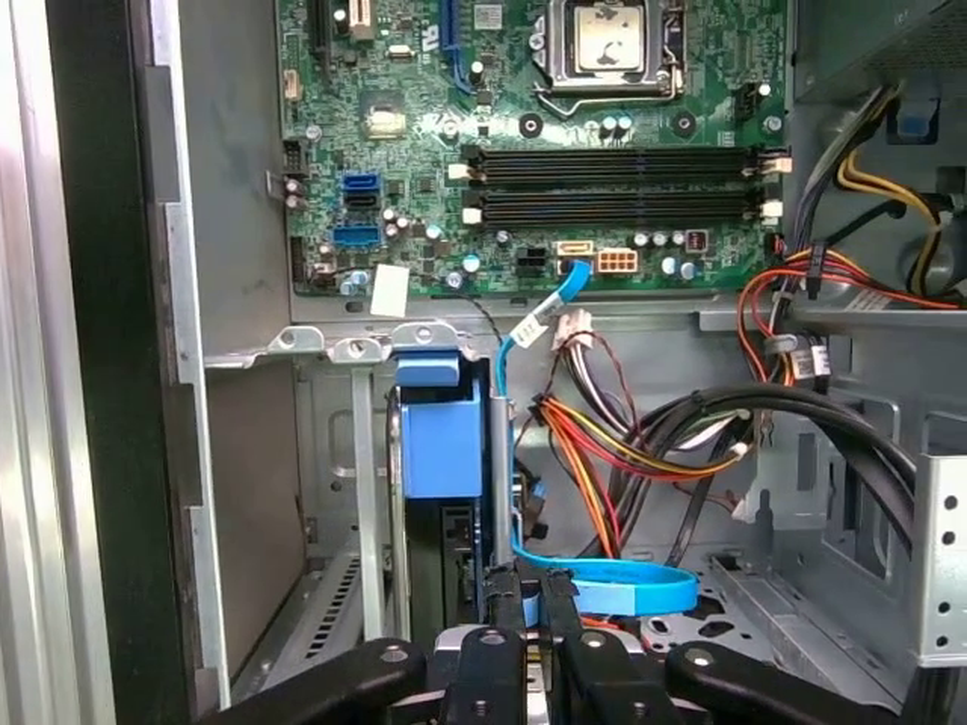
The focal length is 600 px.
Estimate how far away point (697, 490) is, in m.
0.314
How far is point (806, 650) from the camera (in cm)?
24.3
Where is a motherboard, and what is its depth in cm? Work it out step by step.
Location: (478, 144)
Opposite edges: (284, 148), (783, 148)
Size in pixels = 783 - 284 = 499 px
Actual size ≈ 24.1 cm
Depth = focal length * actual size / size in pixels = 600 * 24.1 / 499 = 29.0 cm
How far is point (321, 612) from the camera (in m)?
0.254
